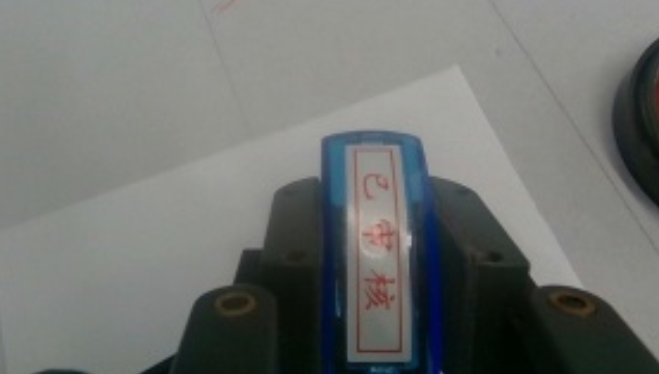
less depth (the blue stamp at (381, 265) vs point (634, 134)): the blue stamp at (381, 265)
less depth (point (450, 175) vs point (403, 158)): point (403, 158)
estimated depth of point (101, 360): 5.2 inches
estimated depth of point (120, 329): 5.4 inches
